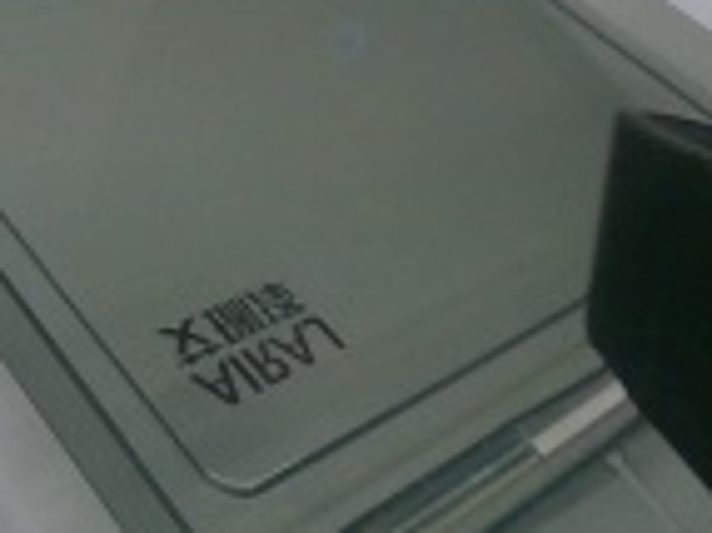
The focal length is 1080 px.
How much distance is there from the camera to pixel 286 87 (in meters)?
0.224

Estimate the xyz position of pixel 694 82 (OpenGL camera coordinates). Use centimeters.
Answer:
(8.6, 4.9, -30.3)

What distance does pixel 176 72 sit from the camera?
210mm

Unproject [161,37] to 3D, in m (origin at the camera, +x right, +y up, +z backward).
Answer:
(-0.039, 0.046, -0.213)

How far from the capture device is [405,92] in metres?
0.242

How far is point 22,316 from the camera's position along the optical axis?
0.493 ft

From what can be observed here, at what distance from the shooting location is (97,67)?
19.8 cm

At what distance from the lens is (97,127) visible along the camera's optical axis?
18.9 centimetres

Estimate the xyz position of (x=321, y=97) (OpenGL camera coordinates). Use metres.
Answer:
(-0.008, 0.035, -0.227)

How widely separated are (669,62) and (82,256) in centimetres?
19.3

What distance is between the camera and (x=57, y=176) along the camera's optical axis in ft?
0.576

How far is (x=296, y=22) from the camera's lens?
239mm

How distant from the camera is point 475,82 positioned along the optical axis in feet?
0.842
